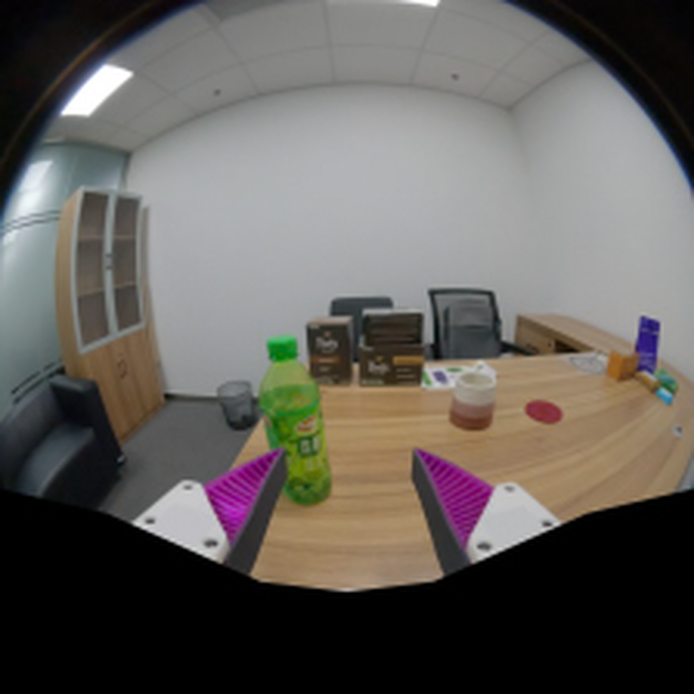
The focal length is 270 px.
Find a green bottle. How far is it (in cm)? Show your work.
Pixel: (295, 422)
Edges: (266, 424), (322, 417)
Size in pixels = sqrt((322 - 266)^2 + (424 - 417)^2) = 56 px
Actual size: about 5.4 cm
Distance = focal length * actual size / size in pixels = 270 * 5.4 / 56 = 26.0 cm
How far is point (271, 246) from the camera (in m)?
1.722
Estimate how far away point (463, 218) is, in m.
1.575
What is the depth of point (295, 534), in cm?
23.6
